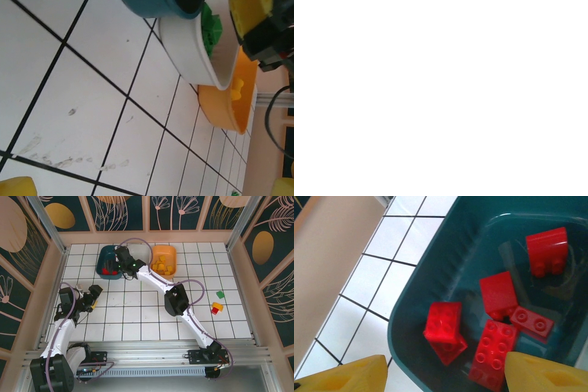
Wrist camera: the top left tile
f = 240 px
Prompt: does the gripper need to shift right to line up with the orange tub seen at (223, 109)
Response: Yes

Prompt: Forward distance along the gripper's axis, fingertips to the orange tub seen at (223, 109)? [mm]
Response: 304 mm

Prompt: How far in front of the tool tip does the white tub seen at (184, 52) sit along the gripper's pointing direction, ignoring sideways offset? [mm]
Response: 247 mm

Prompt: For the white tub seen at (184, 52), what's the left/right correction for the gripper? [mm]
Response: 43 mm to the right

